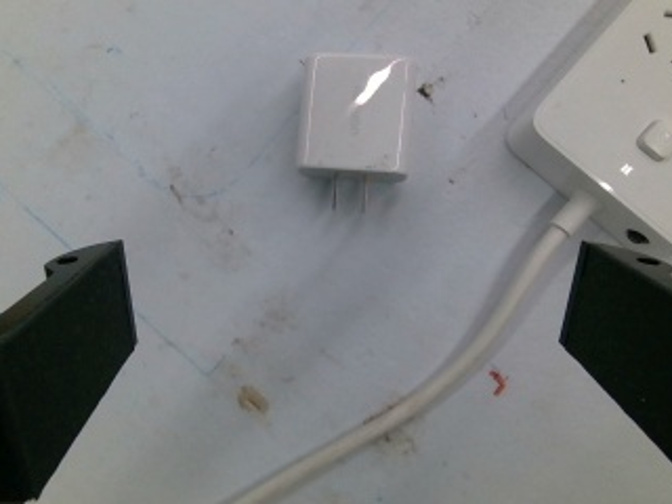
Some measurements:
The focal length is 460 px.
* **point [502, 160] depth:** 21.2 cm
* **real distance point [502, 160] to point [169, 313]:** 17.2 cm
* **line length the power strip seen at [656, 116] to point [286, 389]:** 18.9 cm
* **the adapter seen at [358, 114] z-depth:** 18.8 cm
* **depth at the power strip seen at [656, 116]:** 18.2 cm
* **point [597, 442] camera depth:** 20.8 cm
